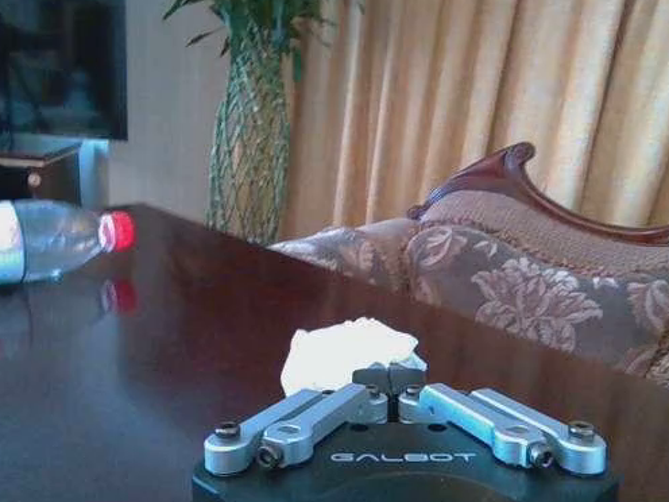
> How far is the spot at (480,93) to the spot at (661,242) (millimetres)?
1033 millimetres
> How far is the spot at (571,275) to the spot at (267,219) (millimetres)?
1231 millimetres
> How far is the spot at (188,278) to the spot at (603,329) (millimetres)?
1067 millimetres
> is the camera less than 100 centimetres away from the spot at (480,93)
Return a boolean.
false
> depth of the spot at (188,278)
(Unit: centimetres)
45.9 centimetres
